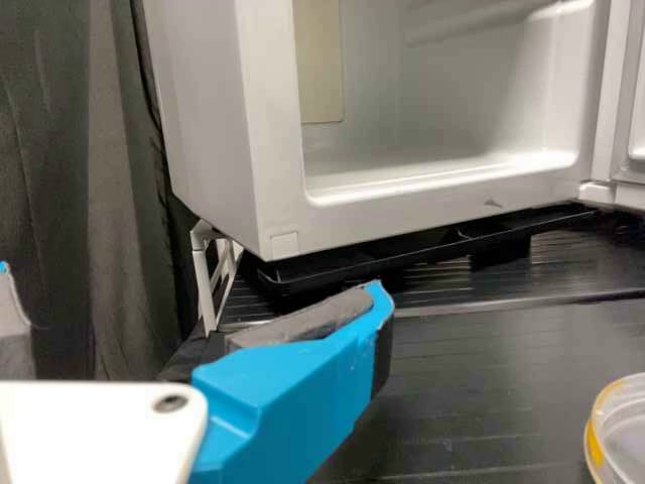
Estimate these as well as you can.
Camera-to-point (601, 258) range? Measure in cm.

About 38.0 centimeters from the camera.

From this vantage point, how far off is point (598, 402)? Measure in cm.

17.5 centimeters, roughly.

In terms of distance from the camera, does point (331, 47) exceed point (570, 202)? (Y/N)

Y.

